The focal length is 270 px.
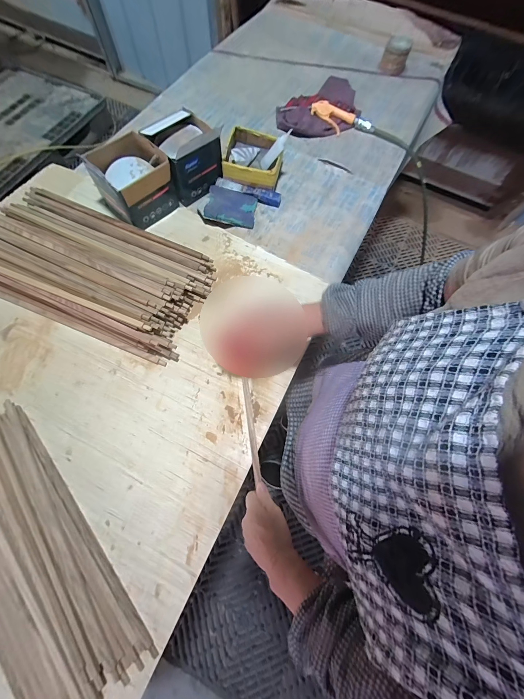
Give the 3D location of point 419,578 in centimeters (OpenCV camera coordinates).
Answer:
(9.5, 13.8, 16.0)

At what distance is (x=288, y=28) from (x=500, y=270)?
1.260 metres

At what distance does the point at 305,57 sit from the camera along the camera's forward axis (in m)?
0.888

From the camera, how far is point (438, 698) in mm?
139

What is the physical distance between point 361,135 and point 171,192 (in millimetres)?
587

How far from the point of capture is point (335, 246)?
648 millimetres

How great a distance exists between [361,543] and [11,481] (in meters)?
0.543

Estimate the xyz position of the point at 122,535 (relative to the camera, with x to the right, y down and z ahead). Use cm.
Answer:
(-22.2, 29.6, 42.3)

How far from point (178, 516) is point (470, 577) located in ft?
1.356

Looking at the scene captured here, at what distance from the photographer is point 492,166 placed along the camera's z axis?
52.77 inches

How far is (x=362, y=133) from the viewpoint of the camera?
2.570 feet

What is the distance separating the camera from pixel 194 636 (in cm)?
95.7

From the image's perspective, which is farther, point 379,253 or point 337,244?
point 379,253

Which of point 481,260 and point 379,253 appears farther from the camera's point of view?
point 379,253

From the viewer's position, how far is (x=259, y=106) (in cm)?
87.6

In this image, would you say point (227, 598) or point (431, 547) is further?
point (227, 598)

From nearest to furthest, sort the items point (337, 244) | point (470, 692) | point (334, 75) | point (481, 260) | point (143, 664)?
point (470, 692)
point (481, 260)
point (143, 664)
point (337, 244)
point (334, 75)

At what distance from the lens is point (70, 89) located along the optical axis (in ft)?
5.145

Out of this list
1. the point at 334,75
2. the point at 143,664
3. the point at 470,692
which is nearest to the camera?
the point at 470,692

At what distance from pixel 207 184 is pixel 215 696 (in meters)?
1.602

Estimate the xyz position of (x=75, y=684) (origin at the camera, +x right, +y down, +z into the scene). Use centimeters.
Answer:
(-24.3, 43.6, 34.7)

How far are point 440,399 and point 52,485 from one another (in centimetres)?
56.5

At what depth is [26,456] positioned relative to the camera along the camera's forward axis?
1.488 feet
